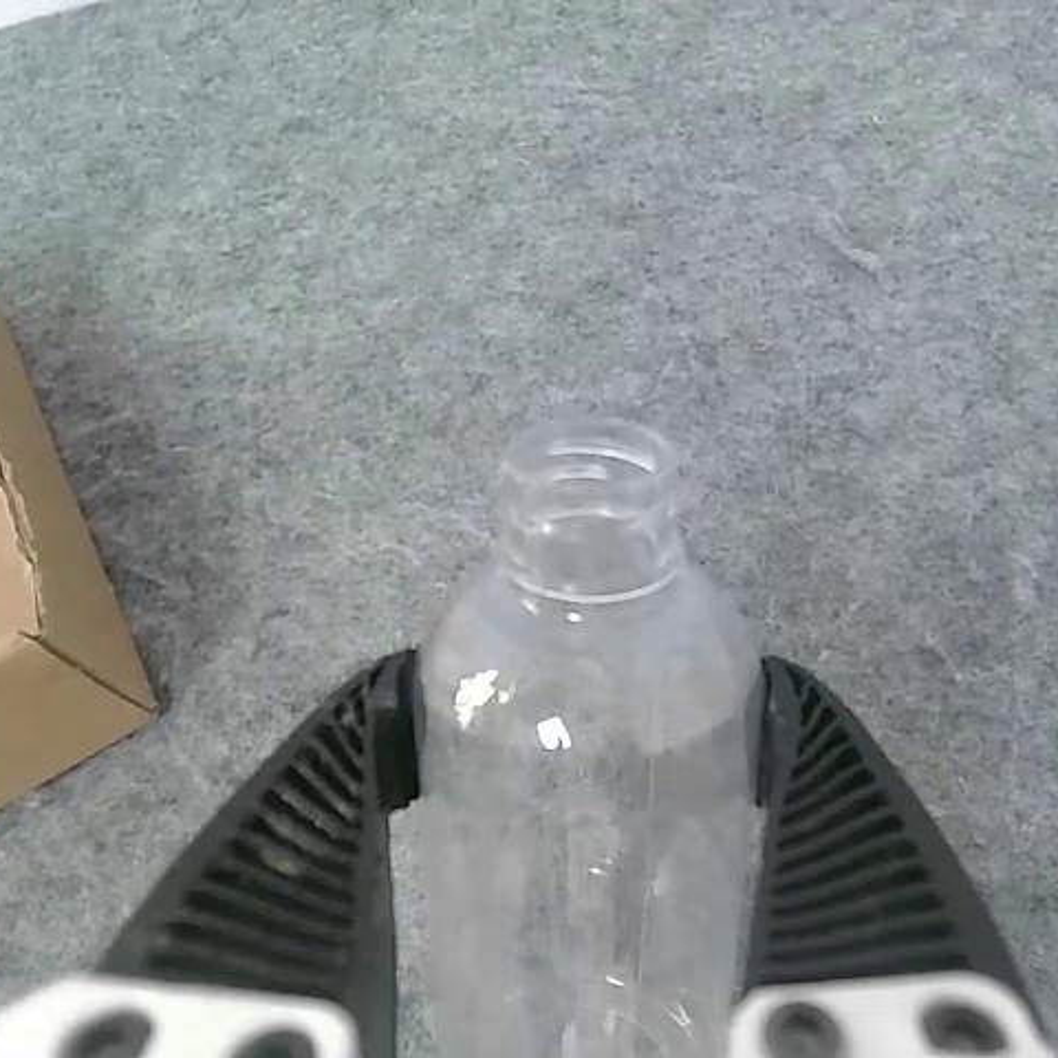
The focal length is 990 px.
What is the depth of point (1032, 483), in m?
0.259
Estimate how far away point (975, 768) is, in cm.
22.6
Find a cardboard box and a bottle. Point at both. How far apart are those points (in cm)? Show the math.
Cardboard box: pixel (20, 666), depth ≈ 20.5 cm
Bottle: pixel (589, 673), depth ≈ 13.1 cm
Gap across the image ≈ 12.0 cm
Depth gap = 20.5 - 13.1 = 7.4 cm
Total distance = √(gap across the image² + depth gap²) = √(12.0² + 7.4²) = 14.1 cm
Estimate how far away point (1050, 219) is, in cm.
30.0
